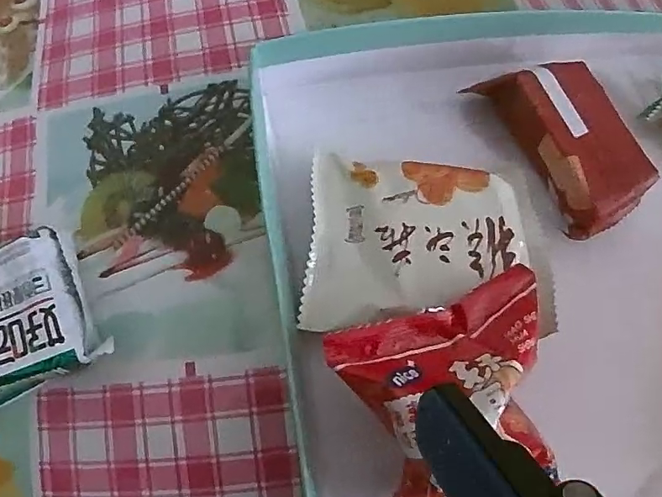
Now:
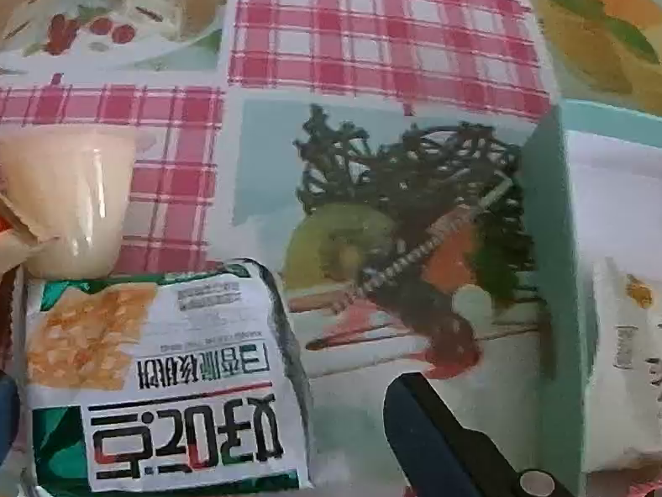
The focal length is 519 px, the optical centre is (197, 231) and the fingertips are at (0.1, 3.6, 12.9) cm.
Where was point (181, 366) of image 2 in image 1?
[3, 298]
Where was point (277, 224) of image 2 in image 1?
[74, 199]
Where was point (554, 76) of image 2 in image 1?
[302, 17]
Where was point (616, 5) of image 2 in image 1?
out of view
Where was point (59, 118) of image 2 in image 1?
out of view
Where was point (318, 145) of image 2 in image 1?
[99, 135]
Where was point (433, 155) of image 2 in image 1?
[183, 117]
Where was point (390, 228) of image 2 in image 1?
[152, 181]
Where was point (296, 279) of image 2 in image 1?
[88, 233]
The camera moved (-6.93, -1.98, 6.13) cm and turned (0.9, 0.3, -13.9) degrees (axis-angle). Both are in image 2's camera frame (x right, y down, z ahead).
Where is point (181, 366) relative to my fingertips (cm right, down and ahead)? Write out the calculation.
Same point in image 1: (3, 298)
Lens distortion: too large to triangulate
Estimated depth ~ 10.8 cm
Right of the camera = (x - centre x) * depth / focal length = (181 - 197) * 10.8 / 519 = -0.3 cm
Down from the camera = (y - centre y) * depth / focal length = (366 - 231) * 10.8 / 519 = 2.8 cm
Offset = (right, down, depth) - fingertips = (-0.3, 2.8, 10.8) - (0.1, 3.6, 12.9) = (-0.4, -0.8, -2.1) cm
Between the fingers? maybe
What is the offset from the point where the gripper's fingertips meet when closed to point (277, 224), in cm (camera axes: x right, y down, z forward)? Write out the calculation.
Same point in image 1: (74, 199)
Lens distortion: small
With the camera's turn undone = (74, 199) rotated by (-0.9, -0.3, 13.9) degrees = (82, 178)
Parallax in x = 82 - 277 = -195 px
Pixels from centre = 82 - 197 = -115 px
Depth = (focal length * move right - pixels from centre * move ahead) / parallax = (519 * (-6.93) - (-115) * 6.13) / (-195) = (-3596.67 - (-704.95)) / (-195) = -2891.72 / (-195) = 14.8 cm
Right of the camera = (x - centre x) * depth / focal length = (277 - 197) * 14.8 / 519 = 2.3 cm
Down from the camera = (y - centre y) * depth / focal length = (224 - 231) * 14.8 / 519 = -0.2 cm
Offset = (right, down, depth) - fingertips = (2.3, -0.2, 14.8) - (0.1, 3.6, 12.9) = (2.2, -3.8, 1.9) cm
Between the fingers? no
